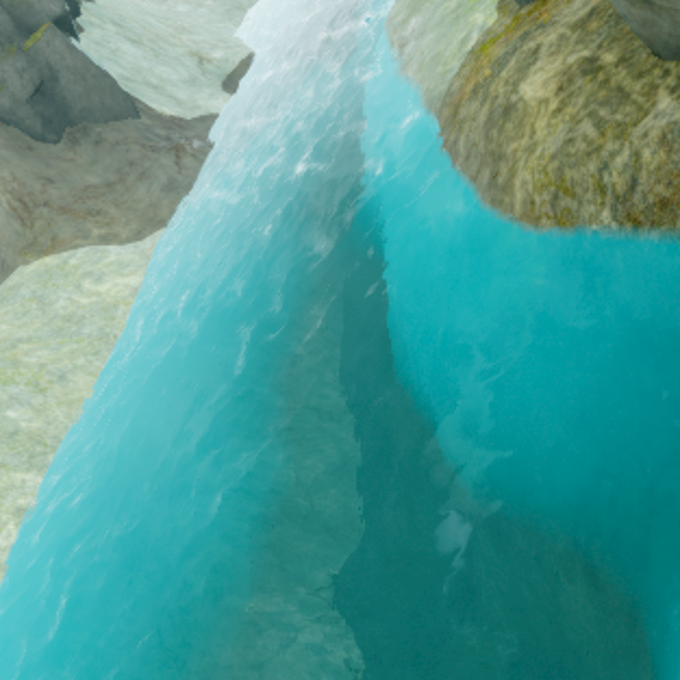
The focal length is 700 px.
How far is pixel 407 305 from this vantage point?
1706 centimetres

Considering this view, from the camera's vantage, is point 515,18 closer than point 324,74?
Yes

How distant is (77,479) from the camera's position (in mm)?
22845

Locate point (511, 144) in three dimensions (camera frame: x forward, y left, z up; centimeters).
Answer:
(1281, -310, 335)

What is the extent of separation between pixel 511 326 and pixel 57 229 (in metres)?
26.4

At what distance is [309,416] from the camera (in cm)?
2408

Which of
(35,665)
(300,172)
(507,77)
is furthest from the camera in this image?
(300,172)

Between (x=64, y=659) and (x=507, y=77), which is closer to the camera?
(x=507, y=77)

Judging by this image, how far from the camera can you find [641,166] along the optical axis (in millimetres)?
9912

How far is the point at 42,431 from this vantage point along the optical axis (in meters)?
24.2

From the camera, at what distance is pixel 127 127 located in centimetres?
3722

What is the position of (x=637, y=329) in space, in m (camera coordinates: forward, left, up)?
(10.39, -4.53, 0.11)

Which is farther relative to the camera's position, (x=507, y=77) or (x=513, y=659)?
(x=513, y=659)

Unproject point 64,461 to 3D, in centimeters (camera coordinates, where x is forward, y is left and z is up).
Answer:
(2335, 909, -420)

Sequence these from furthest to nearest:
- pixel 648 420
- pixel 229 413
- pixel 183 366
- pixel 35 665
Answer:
pixel 183 366
pixel 229 413
pixel 35 665
pixel 648 420

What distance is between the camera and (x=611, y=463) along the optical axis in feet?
36.5

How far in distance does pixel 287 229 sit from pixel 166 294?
6961 millimetres

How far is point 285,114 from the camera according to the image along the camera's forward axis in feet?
130

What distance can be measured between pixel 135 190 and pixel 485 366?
83.9 ft

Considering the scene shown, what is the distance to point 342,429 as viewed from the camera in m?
23.2

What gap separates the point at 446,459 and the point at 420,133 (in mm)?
8460

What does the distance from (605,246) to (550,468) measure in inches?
161

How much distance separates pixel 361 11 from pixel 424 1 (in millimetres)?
16217
